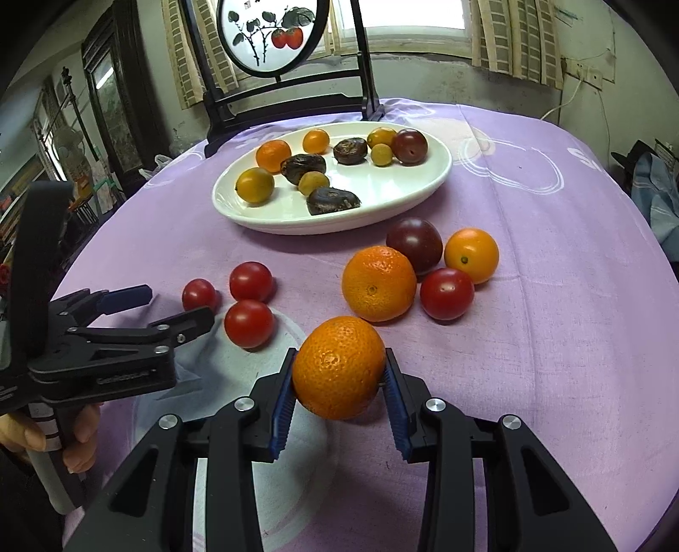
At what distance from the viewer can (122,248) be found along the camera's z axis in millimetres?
281

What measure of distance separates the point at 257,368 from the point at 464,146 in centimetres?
34.6

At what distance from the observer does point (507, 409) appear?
10.8 centimetres

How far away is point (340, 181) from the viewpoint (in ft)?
0.860

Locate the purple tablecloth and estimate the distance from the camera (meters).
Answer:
[531,340], 0.128 meters

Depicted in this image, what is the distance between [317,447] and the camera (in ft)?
0.379

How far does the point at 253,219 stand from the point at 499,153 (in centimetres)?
31.2

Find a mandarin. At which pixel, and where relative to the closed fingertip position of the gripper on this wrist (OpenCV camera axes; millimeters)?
[338, 367], offset (-2, -8, -37)

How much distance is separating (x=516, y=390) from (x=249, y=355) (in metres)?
0.162

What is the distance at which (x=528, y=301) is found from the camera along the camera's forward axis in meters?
0.144

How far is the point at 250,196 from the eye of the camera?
9.31 inches

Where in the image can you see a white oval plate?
(433, 178)

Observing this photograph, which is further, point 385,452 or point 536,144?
point 536,144

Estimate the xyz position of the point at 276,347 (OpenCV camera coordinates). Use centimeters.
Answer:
(-4.0, 3.6, 15.7)

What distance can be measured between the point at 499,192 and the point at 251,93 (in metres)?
0.486

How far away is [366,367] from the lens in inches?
3.72

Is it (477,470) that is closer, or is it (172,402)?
(477,470)

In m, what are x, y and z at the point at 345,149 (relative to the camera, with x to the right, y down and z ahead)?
(0.005, -0.163, 0.274)

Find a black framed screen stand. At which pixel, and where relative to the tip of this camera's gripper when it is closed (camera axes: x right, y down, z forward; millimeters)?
(284, 111), offset (-113, -389, 294)

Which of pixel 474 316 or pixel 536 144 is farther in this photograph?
pixel 536 144

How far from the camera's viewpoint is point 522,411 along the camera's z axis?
10.4 cm
